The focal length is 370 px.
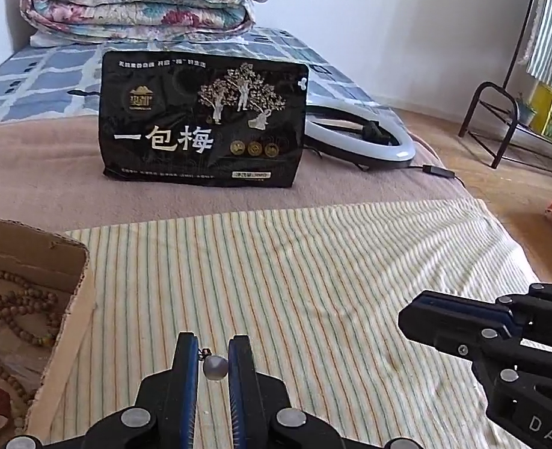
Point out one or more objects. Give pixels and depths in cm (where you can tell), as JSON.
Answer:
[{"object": "cardboard box", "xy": [69, 319], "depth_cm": 19.6}, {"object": "black snack bag", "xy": [203, 119], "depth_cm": 40.3}, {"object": "striped cloth", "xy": [329, 306], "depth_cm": 32.9}, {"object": "small grey pearl earring", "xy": [215, 367], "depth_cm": 13.1}, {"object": "ring light", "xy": [365, 134]}]

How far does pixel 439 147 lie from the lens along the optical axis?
1.668 m

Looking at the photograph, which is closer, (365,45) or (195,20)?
(195,20)

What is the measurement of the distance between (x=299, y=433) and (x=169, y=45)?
3.622ft

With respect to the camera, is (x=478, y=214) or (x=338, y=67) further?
(x=338, y=67)

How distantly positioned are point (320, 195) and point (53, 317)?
0.339m

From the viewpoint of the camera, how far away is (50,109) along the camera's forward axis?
535mm

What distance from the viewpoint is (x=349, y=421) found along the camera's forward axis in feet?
0.807

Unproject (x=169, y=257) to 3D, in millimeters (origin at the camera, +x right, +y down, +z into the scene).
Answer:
(-97, 30, 329)

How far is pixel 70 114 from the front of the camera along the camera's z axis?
1.740 feet

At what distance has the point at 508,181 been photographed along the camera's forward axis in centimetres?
163.4

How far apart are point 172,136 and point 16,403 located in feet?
1.031

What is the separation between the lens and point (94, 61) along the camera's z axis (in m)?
0.777

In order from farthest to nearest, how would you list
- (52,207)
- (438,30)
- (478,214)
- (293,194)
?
(438,30), (478,214), (293,194), (52,207)

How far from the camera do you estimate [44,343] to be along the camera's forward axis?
8.76 inches

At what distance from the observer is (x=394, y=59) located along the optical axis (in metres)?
1.779

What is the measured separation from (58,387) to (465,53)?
235.1 centimetres

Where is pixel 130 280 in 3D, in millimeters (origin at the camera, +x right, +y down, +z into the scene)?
(-125, 47, 299)
